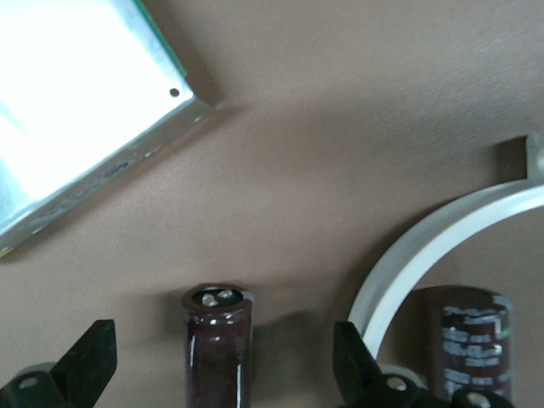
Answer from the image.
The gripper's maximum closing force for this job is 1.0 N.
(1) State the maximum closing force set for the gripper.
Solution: The maximum closing force is 1.0 N.
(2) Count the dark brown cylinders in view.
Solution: There are two dark brown cylinders.
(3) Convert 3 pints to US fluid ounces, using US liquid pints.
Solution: 48 US fluid ounces.
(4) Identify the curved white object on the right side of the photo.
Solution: It is a smooth white ring-shaped part, only partly in view.
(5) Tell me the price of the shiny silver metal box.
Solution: Can't tell from a photo.
